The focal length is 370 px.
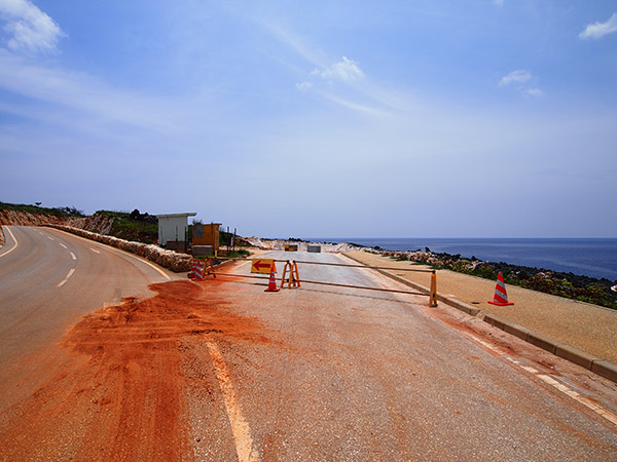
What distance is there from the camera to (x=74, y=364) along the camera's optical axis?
198 inches

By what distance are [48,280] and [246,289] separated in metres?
6.57

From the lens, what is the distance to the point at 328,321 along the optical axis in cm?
787

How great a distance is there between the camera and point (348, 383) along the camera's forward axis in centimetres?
456

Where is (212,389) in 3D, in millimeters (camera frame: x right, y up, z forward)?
(-1124, -1858, 4273)

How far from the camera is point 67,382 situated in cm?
445

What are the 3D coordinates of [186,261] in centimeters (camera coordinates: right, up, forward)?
(-568, -142, 1705)

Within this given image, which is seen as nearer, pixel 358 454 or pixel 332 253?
pixel 358 454

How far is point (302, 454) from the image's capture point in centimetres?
303

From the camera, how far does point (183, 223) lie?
31047 mm

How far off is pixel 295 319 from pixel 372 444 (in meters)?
4.83

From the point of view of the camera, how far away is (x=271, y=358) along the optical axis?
5395mm

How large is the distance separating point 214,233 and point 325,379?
26.7 m

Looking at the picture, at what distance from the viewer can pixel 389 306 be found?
396 inches

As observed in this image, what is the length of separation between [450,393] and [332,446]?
1.93 m

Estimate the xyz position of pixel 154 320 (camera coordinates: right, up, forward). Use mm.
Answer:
(-3190, -1867, 7582)

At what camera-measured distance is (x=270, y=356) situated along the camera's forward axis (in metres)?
5.49

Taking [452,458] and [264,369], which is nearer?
[452,458]

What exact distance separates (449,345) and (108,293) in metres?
9.31

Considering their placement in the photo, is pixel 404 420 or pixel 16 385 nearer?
pixel 404 420

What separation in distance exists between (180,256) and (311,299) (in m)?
8.92

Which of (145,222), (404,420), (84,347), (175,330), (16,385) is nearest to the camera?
(404,420)

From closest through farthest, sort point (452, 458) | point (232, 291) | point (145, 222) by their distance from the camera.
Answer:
point (452, 458) < point (232, 291) < point (145, 222)
